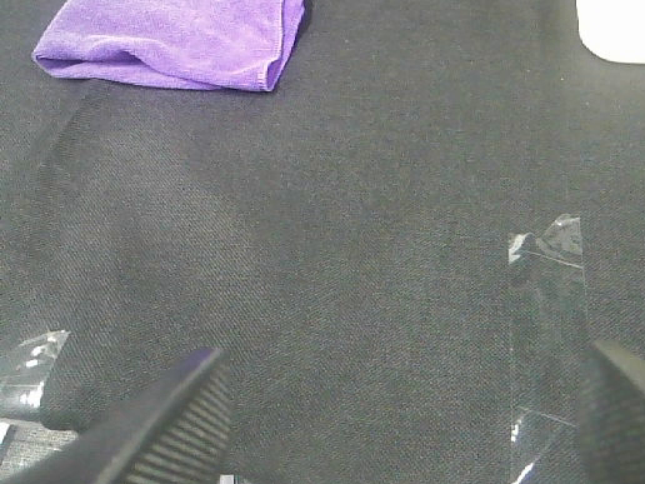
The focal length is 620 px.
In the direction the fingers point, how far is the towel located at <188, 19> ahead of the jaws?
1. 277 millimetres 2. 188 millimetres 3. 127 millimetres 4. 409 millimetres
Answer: 4.
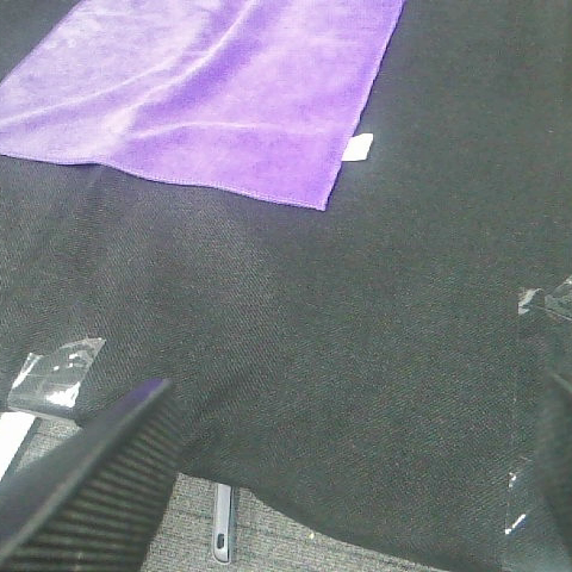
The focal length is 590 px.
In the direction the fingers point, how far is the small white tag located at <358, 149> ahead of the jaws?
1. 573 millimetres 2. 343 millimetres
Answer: 2.
